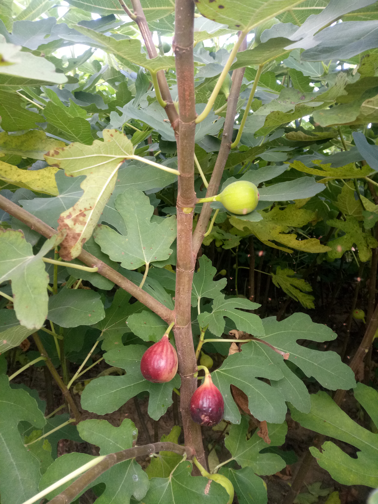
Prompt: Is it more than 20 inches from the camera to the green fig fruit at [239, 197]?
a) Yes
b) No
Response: b) No

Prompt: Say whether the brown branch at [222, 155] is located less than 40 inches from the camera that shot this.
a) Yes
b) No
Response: a) Yes

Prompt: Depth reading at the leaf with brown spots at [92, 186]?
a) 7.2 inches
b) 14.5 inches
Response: b) 14.5 inches

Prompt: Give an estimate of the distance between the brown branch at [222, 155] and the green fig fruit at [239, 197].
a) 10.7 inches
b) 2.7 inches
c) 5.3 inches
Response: c) 5.3 inches

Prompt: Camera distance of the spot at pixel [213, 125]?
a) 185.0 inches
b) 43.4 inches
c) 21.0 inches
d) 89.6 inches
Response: c) 21.0 inches

